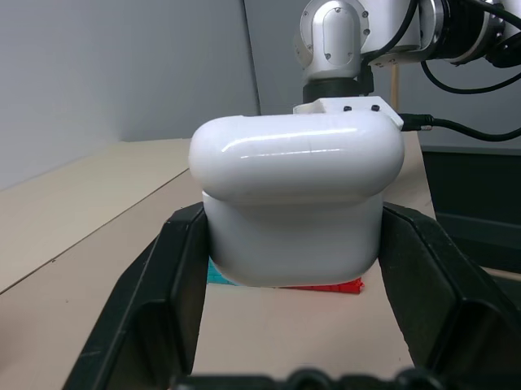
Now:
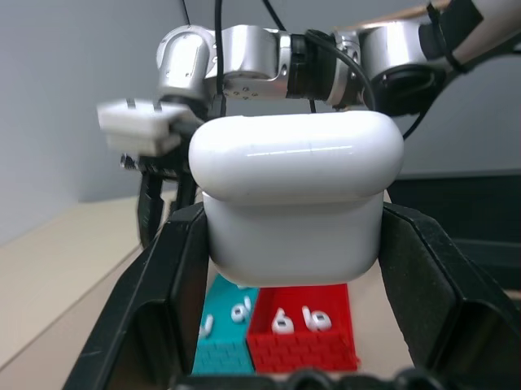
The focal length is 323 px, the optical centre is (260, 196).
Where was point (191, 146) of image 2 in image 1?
on the gripper
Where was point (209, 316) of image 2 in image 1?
hidden
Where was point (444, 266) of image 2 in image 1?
on the gripper
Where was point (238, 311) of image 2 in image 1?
hidden
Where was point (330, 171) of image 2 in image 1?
moved
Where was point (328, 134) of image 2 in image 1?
moved
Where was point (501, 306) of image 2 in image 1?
on the gripper
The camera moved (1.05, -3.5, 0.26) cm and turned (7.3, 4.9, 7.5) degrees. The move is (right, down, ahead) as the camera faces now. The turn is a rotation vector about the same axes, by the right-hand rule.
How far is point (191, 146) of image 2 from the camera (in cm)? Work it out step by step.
Same point in image 1: it moves with the camera, so can't triangulate
Depth ≈ 7.9 cm
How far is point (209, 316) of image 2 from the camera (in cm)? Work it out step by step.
Same point in image 1: hidden, so can't triangulate
Depth ≈ 29.5 cm
